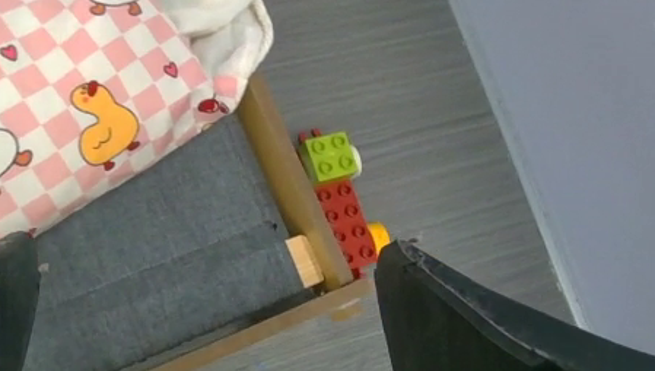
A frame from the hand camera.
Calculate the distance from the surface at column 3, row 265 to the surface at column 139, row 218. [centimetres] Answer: roughly 26.0 centimetres
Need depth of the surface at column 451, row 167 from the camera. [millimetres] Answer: Maybe 545 millimetres.
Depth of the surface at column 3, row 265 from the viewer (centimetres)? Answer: The depth is 11.7 centimetres.
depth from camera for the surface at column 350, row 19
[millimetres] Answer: The depth is 555 millimetres.
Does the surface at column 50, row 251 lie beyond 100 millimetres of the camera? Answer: yes
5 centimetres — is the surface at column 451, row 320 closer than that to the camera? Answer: no
